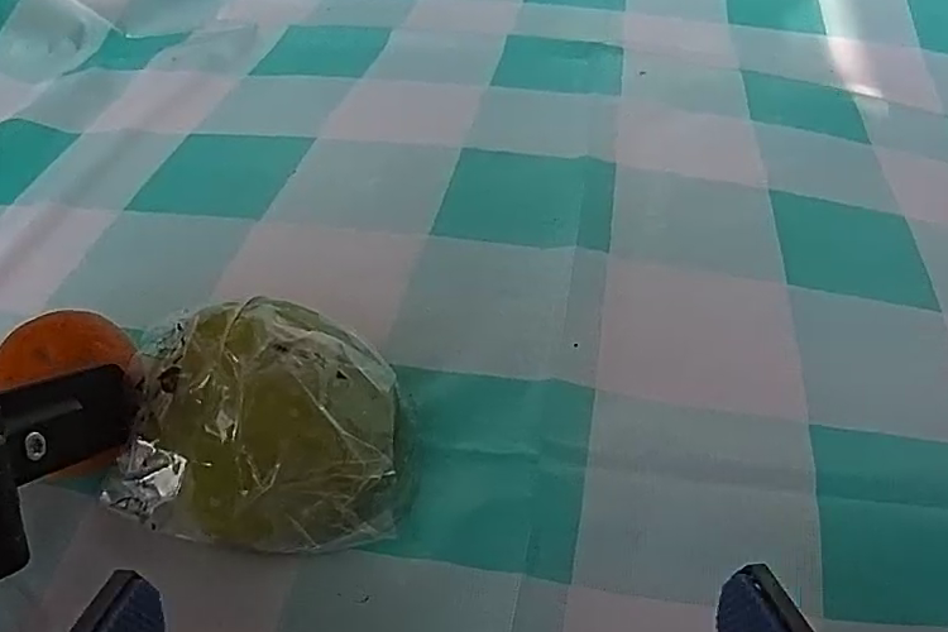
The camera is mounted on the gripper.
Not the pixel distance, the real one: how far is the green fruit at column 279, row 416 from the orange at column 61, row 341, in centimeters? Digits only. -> 6.0
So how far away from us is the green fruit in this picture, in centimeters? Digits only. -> 15.4
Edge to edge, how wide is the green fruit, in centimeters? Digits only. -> 5.5
